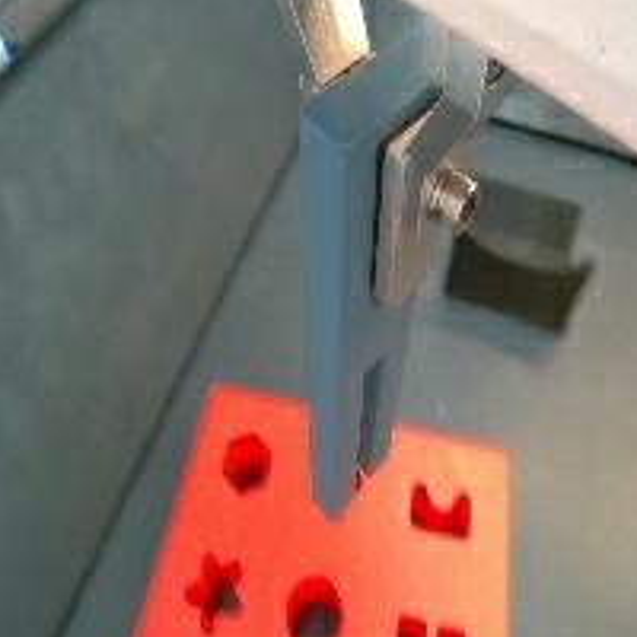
**What's the as-the-crow-flies distance from pixel (336, 590) to pixel (406, 616) (centimetres)? A rough figure will do. Use a full sentence.**
The 3D distance between pixel (336, 590) and pixel (406, 616) comes to 5 cm.

**Please determine how far apart pixel (367, 246) and pixel (14, 498) are. Report lengths in centimetres. A rough figure will do. Use a full sentence.**
A string stretched from pixel (367, 246) to pixel (14, 498) would measure 33 cm.

**If I'm looking through this camera, how far away is pixel (55, 364) (centimetres)? A rough figure will do. Use a full sentence.**
From the look of it, pixel (55, 364) is 39 cm from the camera.

**Give an estimate of the distance between pixel (55, 364) and pixel (262, 450). Report lengths in centimetres. A rough figure will do. Use a full sentence.**
Measured point to point, pixel (55, 364) and pixel (262, 450) are 16 cm apart.

**Tell me the distance from the viewpoint to pixel (262, 450). Report lengths in centimetres. A rough figure will do. Use a full sentence.**
In this image, the depth of pixel (262, 450) is roughly 38 cm.

**depth check: pixel (466, 351) vs pixel (406, 616), which is farther
Use a full sentence.**
Of the two, pixel (466, 351) and pixel (406, 616), the farther is pixel (466, 351).

**Is it pixel (367, 246) or pixel (336, 590) that's farther from the camera? Use a full sentence.**
As for pixel (367, 246) and pixel (336, 590), the farther away is pixel (336, 590).

